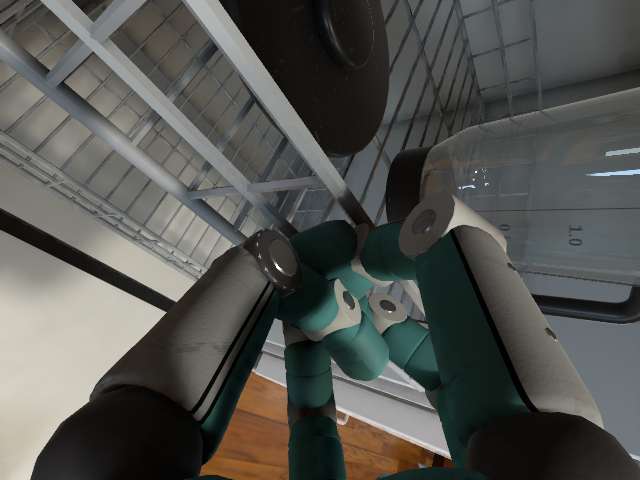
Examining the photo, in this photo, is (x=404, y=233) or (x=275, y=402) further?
(x=275, y=402)

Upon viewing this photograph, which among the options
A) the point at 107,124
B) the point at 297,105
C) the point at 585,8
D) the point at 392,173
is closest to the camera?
the point at 107,124

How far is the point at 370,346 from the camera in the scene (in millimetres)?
107

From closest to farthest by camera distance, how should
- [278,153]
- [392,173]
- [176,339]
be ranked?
1. [176,339]
2. [278,153]
3. [392,173]

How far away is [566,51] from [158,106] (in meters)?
0.66

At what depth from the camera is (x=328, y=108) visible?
0.617ft

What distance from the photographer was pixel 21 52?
10.5 centimetres

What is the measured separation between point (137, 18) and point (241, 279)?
2.162 feet

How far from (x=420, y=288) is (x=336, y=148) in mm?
143

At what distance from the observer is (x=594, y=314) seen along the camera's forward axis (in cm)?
27.6

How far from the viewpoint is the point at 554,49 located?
52.2 cm

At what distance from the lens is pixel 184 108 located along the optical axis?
0.57m

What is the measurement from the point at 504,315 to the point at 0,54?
0.15 meters

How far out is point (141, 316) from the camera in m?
0.55

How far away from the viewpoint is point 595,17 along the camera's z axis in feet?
1.54

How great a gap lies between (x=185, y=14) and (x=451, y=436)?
74.3 centimetres

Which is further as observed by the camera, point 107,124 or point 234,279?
point 107,124

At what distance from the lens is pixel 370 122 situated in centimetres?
22.6

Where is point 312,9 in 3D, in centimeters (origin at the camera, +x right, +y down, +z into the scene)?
(-0.4, -11.9, 17.0)

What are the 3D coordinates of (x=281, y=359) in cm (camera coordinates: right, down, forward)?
(-6.9, 21.4, 59.3)

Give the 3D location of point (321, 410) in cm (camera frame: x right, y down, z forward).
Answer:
(0.1, 6.2, 12.1)

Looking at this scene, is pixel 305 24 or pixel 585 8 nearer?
pixel 305 24

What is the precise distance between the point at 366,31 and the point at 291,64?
0.06 m
